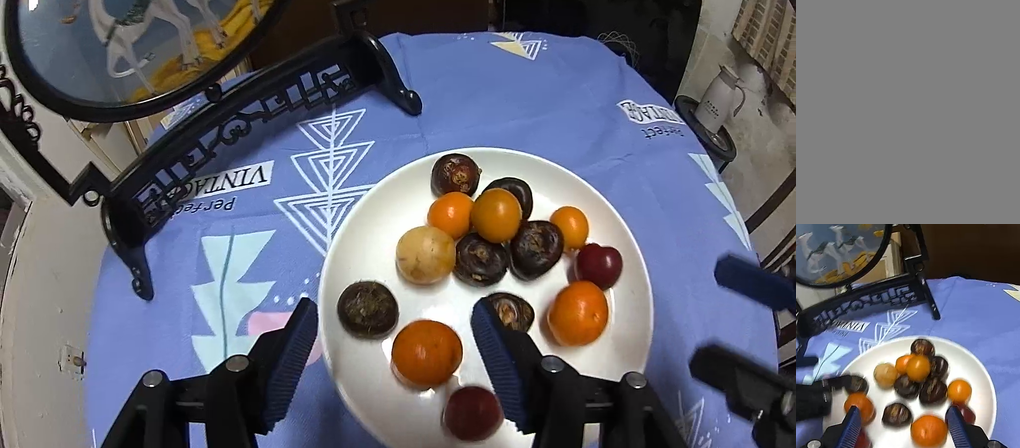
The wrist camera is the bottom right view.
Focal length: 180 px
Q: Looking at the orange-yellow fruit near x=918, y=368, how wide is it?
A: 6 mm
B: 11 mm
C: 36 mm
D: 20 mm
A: C
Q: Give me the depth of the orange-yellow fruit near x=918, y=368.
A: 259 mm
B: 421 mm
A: A
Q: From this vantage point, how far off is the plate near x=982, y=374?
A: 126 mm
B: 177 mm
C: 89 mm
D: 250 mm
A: D
